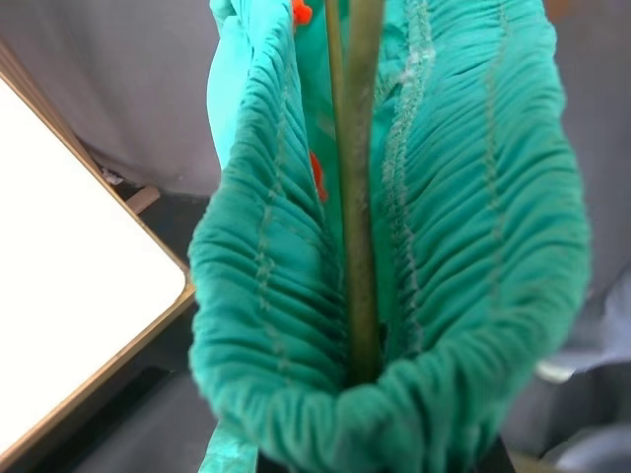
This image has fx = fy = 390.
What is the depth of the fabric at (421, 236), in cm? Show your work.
True size: about 7.5 cm
Edges: (194, 236), (588, 236)
Size in the image = 588 - 194 = 394 px
Distance from the camera = focal length * true size / size in the image = 390 * 7.5 / 394 = 7.4 cm
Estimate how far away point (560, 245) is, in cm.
7.2
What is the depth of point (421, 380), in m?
0.063
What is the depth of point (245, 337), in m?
0.074
